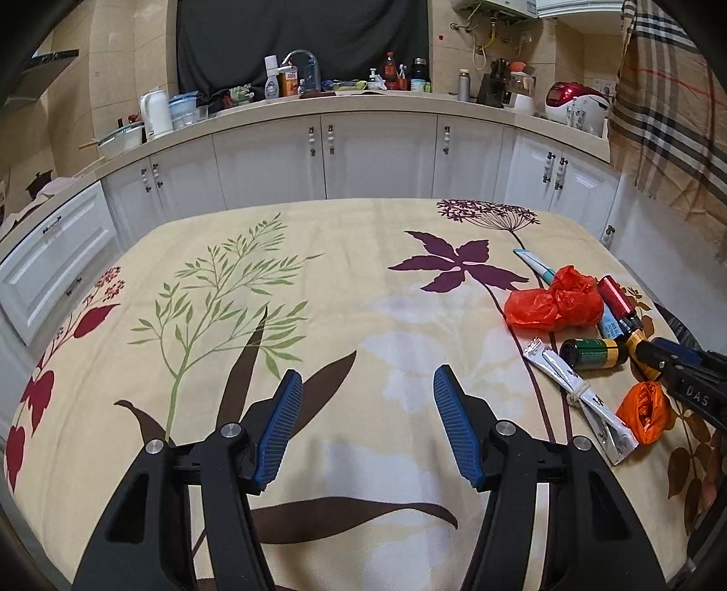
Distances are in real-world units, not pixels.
**Please estimate how far point 530,280 lies from point 309,453. A rough figure will do.**
The distance is about 251 millimeters.

**What depth would a depth sensor at the camera report for point 573,413? A rough figure will do.**
Around 141 millimeters.

**what depth is point 286,206 at
A rough figure will do.**
Close to 394 millimeters.

